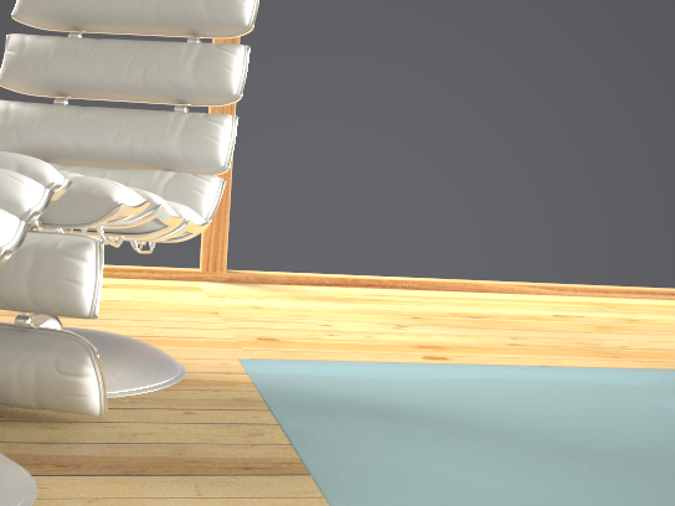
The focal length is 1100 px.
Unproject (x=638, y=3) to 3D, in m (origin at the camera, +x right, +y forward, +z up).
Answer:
(1.04, 3.82, 0.87)

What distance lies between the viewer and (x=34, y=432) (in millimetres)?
1689

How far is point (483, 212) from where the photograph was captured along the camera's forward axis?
12.4 ft

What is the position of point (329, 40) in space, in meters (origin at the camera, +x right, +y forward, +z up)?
(-0.03, 3.60, 0.70)

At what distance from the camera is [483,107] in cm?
374

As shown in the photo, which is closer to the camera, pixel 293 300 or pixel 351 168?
pixel 293 300

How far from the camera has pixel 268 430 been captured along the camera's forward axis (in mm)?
1791

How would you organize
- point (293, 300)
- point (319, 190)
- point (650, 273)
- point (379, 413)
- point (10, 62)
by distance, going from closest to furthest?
1. point (379, 413)
2. point (10, 62)
3. point (293, 300)
4. point (319, 190)
5. point (650, 273)

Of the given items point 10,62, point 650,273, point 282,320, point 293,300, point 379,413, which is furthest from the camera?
point 650,273

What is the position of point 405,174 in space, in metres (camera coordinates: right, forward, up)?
(0.23, 3.70, 0.27)

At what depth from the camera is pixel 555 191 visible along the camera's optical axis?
3.83m

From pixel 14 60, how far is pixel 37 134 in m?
0.20

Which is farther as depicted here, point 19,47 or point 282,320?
point 282,320

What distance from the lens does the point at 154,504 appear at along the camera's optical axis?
1.40 m

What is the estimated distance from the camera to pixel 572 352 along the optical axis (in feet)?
8.91

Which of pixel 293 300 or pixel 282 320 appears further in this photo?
pixel 293 300

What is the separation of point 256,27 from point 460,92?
724 millimetres

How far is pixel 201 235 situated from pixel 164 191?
4.55 ft

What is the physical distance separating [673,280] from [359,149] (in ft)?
4.11

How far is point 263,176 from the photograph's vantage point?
11.8ft

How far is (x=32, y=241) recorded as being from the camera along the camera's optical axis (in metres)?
1.69

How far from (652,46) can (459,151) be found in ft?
2.59

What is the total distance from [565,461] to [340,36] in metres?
2.17
